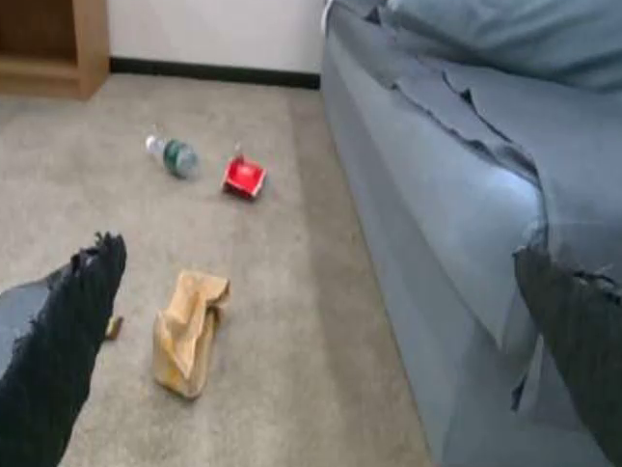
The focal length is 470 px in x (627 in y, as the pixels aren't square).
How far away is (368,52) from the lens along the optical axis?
93.6 cm

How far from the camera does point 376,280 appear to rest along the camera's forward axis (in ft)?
2.95

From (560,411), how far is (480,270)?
122 mm

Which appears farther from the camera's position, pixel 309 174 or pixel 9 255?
pixel 309 174

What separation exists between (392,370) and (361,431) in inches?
4.75

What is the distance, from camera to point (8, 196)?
0.98 m

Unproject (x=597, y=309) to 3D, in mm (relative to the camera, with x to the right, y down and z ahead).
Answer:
(56, 11, 95)

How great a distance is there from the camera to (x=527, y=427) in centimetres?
57.0

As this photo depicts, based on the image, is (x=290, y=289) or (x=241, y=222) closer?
(x=290, y=289)

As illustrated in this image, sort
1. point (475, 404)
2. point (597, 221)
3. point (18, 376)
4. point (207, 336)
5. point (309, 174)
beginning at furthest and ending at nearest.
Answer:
1. point (309, 174)
2. point (207, 336)
3. point (475, 404)
4. point (597, 221)
5. point (18, 376)

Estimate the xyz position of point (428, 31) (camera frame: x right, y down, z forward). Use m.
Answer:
(0.199, -0.260, 0.828)

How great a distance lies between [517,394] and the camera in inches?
18.21

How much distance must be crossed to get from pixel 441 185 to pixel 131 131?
1.08 m

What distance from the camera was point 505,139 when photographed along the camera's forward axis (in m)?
0.51

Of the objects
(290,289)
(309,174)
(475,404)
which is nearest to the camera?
(475,404)

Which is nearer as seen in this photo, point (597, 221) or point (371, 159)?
point (597, 221)

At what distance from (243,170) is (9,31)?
1144 millimetres

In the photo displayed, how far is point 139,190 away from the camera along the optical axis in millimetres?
1080

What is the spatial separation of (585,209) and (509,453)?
0.28m

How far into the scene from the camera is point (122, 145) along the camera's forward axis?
4.176ft

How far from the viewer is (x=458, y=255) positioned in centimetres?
48.7

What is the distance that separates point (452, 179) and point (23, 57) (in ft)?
5.35

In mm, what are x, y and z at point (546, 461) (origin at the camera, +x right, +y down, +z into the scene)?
(293, 215, 597)
